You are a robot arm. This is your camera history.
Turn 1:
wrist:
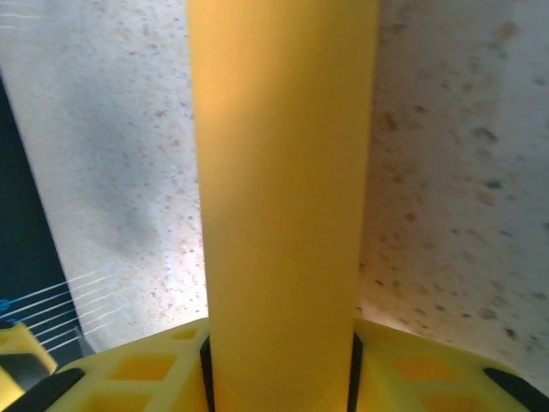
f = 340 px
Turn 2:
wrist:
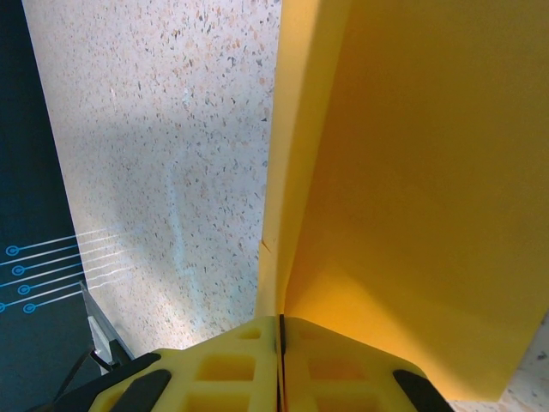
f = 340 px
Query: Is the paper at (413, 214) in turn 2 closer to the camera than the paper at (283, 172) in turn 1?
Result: no
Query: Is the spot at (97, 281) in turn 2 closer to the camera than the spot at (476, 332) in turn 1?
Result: no
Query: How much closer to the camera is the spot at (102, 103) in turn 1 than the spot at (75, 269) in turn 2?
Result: 15.8 inches
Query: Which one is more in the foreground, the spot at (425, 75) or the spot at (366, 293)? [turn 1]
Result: the spot at (425, 75)
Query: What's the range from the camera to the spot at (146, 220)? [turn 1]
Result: 8.7 inches
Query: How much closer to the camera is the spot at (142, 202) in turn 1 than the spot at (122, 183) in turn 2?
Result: 2.9 inches
